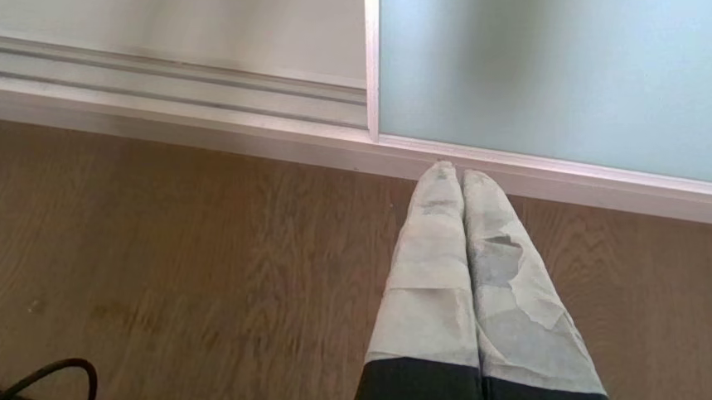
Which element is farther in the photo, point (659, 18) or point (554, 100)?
point (554, 100)

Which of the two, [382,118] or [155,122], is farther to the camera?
[155,122]

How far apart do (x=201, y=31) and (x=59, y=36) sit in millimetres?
211

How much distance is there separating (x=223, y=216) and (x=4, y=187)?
0.32m

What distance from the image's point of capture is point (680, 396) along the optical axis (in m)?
0.66

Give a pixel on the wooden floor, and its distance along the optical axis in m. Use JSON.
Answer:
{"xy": [205, 285], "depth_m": 0.749}

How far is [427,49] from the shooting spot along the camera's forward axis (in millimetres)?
572

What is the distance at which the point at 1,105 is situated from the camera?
84.8 centimetres

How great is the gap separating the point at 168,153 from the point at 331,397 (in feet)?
1.45

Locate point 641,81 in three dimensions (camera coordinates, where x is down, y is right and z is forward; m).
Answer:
(-0.127, 0.305, 0.542)

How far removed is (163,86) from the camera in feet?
2.65

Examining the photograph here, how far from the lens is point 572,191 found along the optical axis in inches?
30.02

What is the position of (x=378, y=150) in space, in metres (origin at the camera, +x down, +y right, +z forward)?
(-0.071, 0.035, 0.769)

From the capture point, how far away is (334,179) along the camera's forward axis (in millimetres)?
818

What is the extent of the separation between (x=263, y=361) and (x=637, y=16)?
58.4 cm

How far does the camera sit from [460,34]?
1.778 feet

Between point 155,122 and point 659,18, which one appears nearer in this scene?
point 659,18

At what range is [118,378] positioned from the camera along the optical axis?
69.8 centimetres
